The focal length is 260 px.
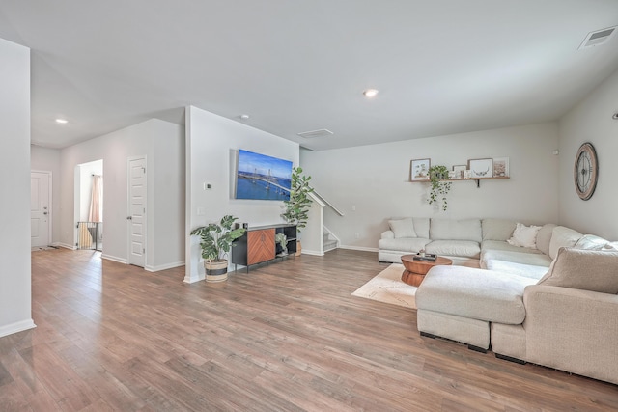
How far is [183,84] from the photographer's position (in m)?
3.21

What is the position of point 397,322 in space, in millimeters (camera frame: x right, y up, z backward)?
(893, -1181, -2646)

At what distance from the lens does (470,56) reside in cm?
256

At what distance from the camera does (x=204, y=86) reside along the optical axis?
10.7ft

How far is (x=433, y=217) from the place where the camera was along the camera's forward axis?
19.2 ft

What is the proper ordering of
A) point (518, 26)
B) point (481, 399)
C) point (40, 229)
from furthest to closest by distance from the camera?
point (40, 229) → point (518, 26) → point (481, 399)

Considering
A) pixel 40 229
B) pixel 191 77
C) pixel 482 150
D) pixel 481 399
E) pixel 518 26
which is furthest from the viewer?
pixel 40 229

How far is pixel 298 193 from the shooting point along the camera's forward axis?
241 inches

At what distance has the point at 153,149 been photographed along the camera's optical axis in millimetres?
4609

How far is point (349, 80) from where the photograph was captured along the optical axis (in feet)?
10.1

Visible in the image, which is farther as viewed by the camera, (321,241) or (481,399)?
(321,241)

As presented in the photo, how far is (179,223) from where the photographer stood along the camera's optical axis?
4.98 meters

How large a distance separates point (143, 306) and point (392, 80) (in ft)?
12.8

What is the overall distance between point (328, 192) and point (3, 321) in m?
6.01

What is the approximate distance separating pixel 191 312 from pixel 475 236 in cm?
508

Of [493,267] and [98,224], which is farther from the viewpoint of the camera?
[98,224]

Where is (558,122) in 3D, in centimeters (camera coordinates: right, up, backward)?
(449, 151, -471)

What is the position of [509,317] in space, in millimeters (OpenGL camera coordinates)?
(1533, -857, -2002)

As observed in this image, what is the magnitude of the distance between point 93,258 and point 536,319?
7.36 meters

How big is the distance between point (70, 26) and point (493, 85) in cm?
435

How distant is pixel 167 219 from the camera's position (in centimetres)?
477

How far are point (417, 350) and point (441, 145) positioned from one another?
4.81 meters

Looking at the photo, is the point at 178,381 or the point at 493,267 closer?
the point at 178,381
